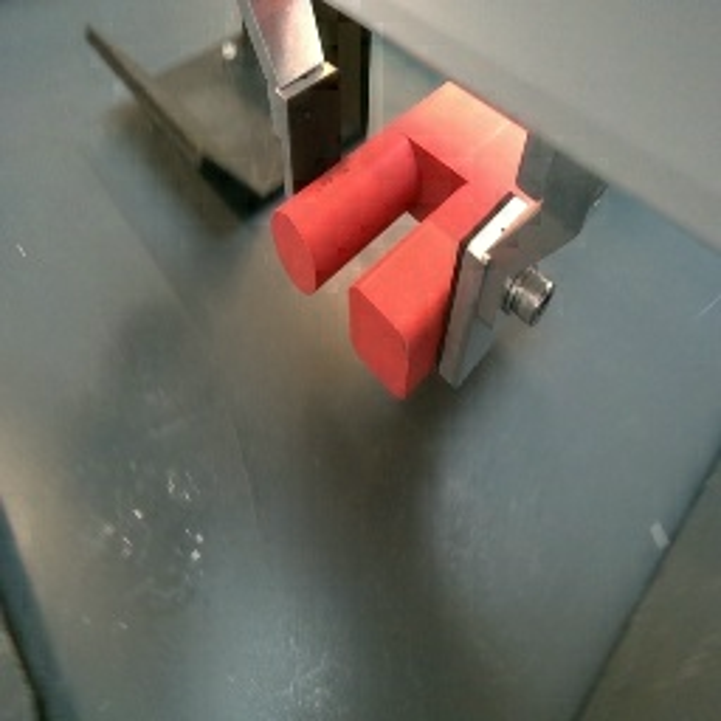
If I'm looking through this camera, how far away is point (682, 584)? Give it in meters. 0.135 m or so.
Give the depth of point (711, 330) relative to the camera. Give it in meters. About 0.200 m from the camera.
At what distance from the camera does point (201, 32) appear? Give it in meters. Estimated at 0.320 m.
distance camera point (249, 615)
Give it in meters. The depth is 0.142 m.
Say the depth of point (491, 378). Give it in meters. Estimated at 0.186 m.
